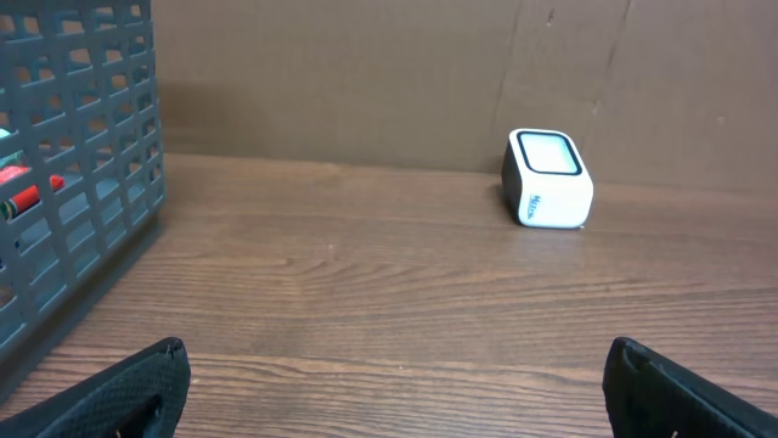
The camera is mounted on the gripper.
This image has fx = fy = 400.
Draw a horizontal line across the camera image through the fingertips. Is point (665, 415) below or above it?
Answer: Below
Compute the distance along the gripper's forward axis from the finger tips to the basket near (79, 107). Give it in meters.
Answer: 0.211 meters
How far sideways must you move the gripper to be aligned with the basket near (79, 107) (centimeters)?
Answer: Left 21.9 centimeters
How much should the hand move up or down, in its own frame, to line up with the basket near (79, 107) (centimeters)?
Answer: Up 2.2 centimeters
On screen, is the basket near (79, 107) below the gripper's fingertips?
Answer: No
